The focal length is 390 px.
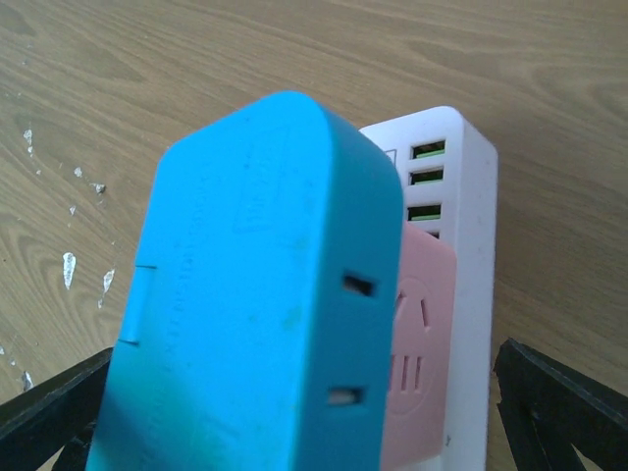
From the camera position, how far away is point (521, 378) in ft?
0.27

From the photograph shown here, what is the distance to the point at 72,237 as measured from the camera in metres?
0.24

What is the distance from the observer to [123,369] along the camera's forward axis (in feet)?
0.25

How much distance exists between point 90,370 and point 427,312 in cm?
7.6

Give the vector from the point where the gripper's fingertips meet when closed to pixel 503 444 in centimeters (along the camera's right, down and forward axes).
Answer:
(6.8, 4.2, 4.2)

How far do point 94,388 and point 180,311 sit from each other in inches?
1.06

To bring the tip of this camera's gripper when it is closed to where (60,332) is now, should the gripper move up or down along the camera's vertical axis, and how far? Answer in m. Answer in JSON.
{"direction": "down", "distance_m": 0.023}

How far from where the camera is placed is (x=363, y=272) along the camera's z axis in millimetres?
60

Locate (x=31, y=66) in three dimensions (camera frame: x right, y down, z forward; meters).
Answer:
(-0.218, -0.131, 0.292)

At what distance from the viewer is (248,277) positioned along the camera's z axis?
6.1 cm

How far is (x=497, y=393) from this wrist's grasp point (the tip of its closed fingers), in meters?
0.09

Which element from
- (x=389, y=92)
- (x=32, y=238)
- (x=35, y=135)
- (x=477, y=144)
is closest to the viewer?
(x=477, y=144)

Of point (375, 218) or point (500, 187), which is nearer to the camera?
point (375, 218)

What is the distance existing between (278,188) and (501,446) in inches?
5.31

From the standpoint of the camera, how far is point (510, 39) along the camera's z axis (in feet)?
0.56

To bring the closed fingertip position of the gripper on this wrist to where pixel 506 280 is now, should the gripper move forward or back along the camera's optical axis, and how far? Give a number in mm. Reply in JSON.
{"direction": "forward", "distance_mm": 54}

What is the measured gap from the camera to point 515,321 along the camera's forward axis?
14.5 cm

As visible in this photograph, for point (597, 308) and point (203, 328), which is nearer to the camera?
point (203, 328)

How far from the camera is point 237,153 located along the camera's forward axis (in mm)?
72

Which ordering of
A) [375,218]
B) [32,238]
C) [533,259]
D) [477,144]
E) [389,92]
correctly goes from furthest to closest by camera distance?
1. [32,238]
2. [389,92]
3. [533,259]
4. [477,144]
5. [375,218]

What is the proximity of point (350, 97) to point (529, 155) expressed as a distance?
86mm

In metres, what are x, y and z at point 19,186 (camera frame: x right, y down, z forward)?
(-0.207, -0.035, 0.265)

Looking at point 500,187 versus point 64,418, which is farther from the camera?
point 500,187

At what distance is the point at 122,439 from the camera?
0.234 ft

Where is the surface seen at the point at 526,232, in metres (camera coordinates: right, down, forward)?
(0.083, -0.002, 0.151)

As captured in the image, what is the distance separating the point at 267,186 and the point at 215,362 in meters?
0.03

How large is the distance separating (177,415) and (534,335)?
0.13 meters
